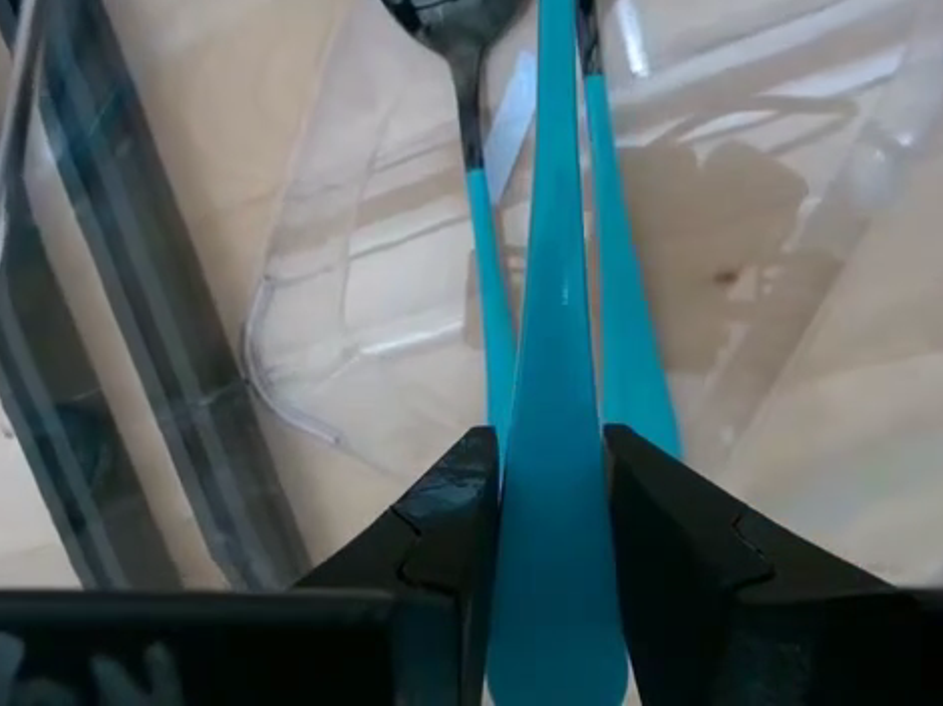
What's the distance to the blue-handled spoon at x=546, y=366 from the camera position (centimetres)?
9.2 cm
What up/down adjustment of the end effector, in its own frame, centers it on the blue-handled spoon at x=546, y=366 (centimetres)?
up 2.2 cm
